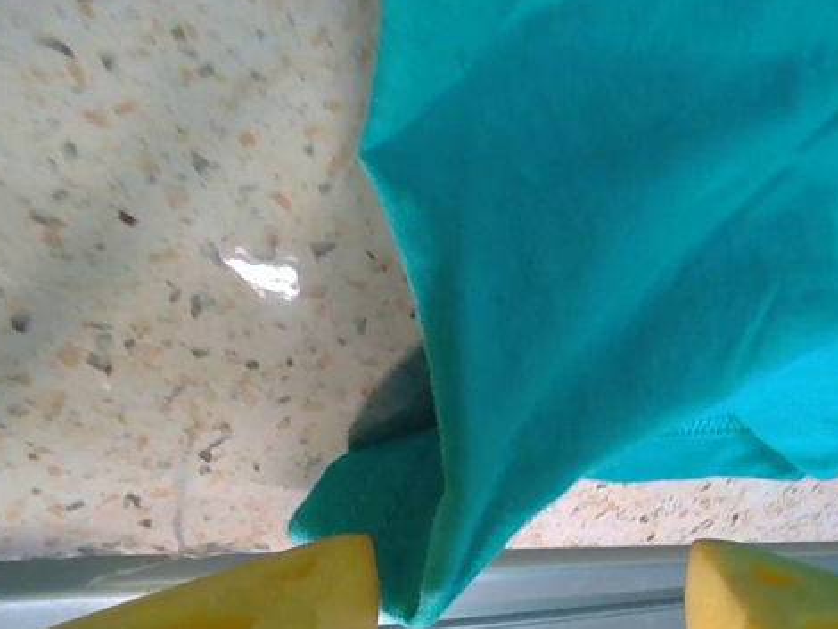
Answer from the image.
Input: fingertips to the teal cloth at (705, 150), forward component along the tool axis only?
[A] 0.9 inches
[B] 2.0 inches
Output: B
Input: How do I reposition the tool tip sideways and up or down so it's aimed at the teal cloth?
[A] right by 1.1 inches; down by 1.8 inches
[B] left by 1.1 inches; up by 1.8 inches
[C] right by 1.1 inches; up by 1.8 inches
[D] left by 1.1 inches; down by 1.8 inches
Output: C
